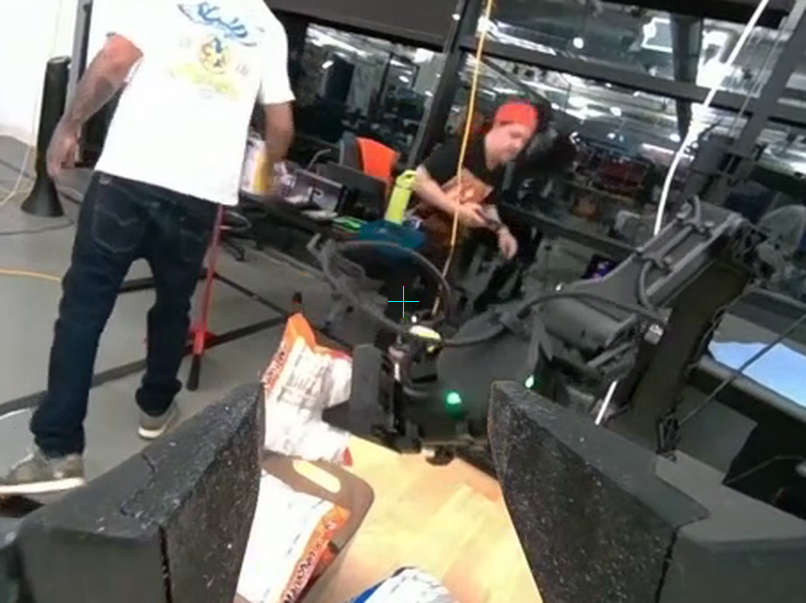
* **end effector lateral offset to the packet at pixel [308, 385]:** left by 23 millimetres
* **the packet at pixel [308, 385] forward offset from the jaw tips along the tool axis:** 361 millimetres
